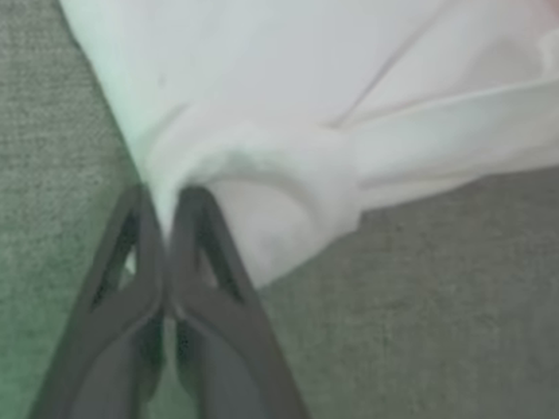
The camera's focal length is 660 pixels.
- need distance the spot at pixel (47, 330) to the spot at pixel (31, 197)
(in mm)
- about 24 mm
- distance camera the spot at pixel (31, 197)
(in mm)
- about 119 mm
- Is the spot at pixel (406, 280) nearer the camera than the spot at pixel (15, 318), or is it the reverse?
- the spot at pixel (15, 318)
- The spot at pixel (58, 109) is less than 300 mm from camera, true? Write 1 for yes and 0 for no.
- 1
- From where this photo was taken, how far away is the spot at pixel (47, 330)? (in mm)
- about 118 mm
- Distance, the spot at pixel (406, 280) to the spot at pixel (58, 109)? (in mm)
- about 81 mm
